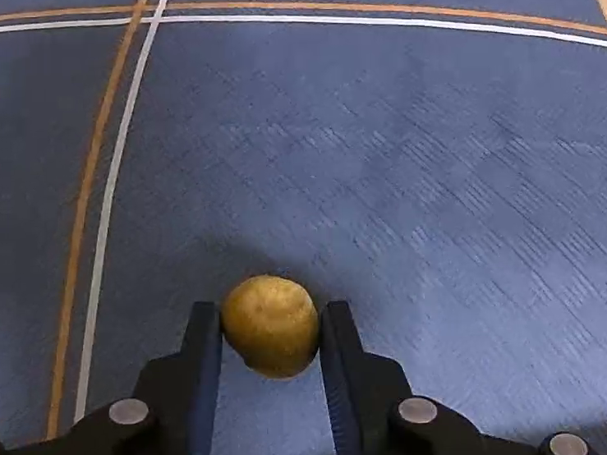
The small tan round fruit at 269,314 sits 4 in from the camera.
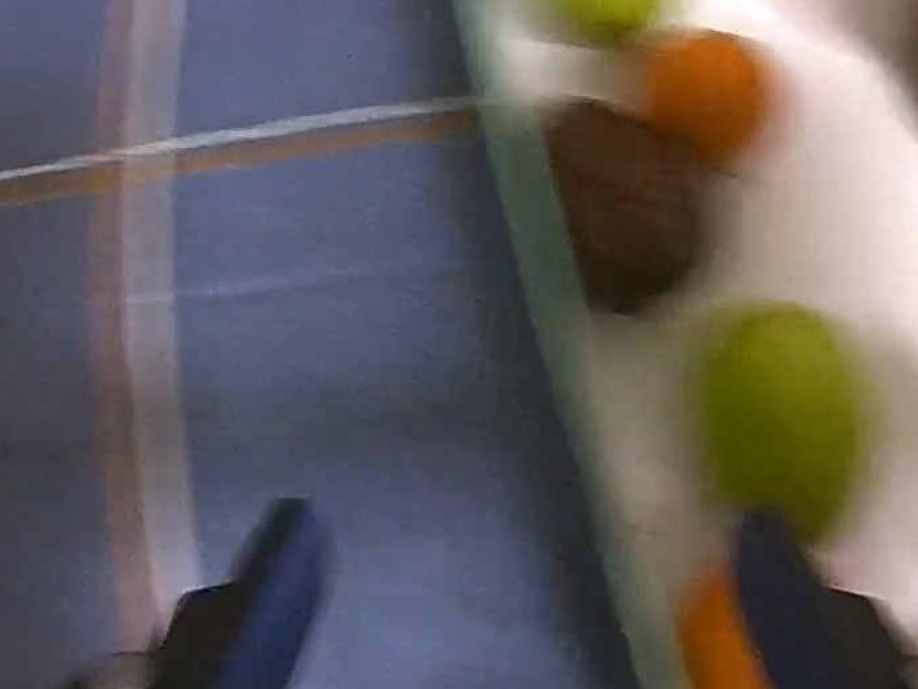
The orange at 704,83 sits 7 in from the camera.
